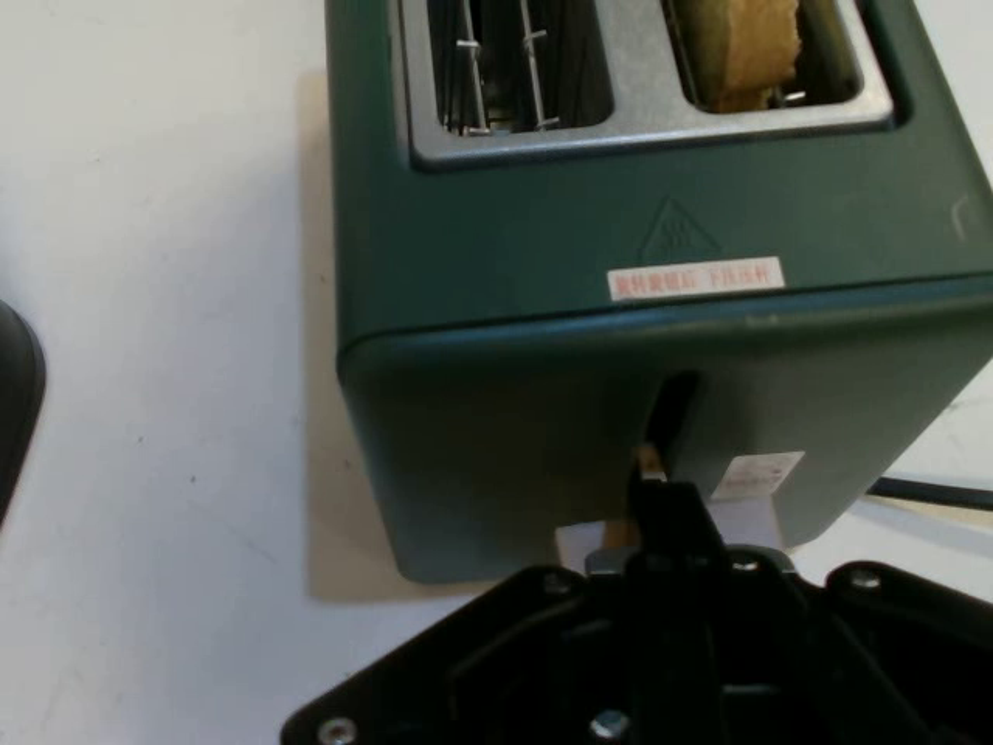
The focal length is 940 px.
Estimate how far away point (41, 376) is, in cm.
34.4
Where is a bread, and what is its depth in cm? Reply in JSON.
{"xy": [742, 42], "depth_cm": 17.9}
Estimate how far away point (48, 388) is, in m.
0.34
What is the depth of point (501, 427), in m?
0.18
